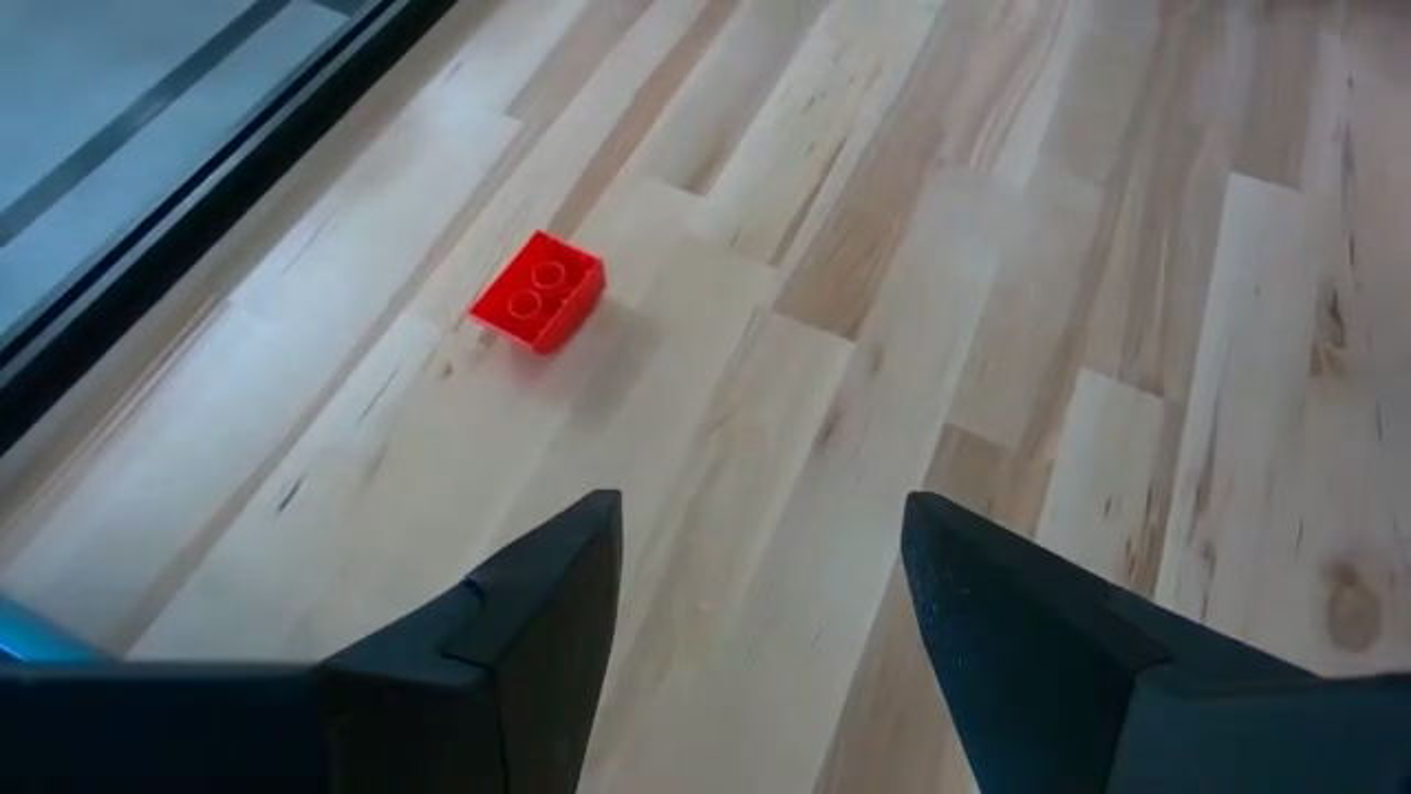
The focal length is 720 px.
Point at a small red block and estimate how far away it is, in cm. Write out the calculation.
Position in the image: (536, 296)
Edges: (514, 336), (568, 246)
Apparent span = √((568 - 514)² + (336 - 246)²) = 105 px
Real span ≈ 4.4 cm
Distance = focal length · real span / apparent span = 720 · 4.4 / 105 = 30.2 cm
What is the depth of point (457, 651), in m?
0.060
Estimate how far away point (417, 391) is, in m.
0.282
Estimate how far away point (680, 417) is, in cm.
27.9
